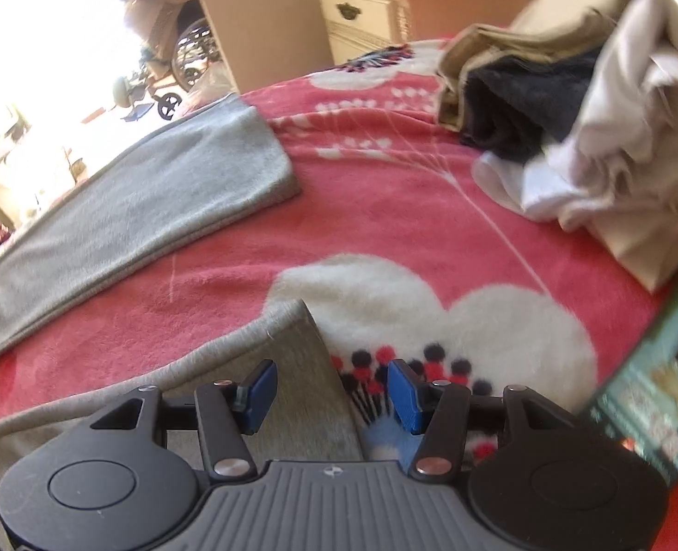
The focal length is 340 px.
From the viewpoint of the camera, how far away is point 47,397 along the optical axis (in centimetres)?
19.2

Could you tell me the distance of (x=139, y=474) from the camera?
0.048 m

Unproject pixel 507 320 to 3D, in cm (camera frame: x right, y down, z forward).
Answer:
(9.1, 2.4, 17.0)

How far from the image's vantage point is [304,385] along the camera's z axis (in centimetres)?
16.5

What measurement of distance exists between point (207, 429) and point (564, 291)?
19.3 cm

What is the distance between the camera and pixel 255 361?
16.8 cm

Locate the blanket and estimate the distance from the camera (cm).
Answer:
(382, 226), 22.1 cm

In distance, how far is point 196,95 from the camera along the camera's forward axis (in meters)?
1.300

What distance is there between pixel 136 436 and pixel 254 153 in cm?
26.6

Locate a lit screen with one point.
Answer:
(646,407)

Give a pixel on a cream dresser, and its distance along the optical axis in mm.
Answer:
[363,9], 646 mm

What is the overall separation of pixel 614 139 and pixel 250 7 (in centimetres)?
128.5

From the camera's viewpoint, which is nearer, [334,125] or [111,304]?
[111,304]

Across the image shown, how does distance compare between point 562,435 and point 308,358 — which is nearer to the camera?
point 562,435

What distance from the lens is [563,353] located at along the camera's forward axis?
0.500 ft

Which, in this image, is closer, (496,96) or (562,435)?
(562,435)

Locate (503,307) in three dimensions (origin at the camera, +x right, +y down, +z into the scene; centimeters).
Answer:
(9.1, 1.7, 17.5)

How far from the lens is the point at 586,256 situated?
179 millimetres

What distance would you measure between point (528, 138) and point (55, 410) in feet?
1.318

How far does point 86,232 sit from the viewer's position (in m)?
0.285
